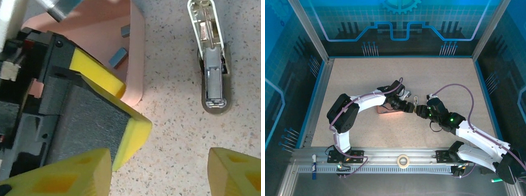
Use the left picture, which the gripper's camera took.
you're the gripper. is the open stapler located at (212, 54) less than 0.07 m from your fingertips? Yes or no?
=> no
gripper pushed 0.08 m where it points... still short of the pink tray located at (135, 39)? Yes or no?
=> yes
Horizontally speaking, is the pink tray located at (135, 39) right of the tool tip? Yes or no?
=> no
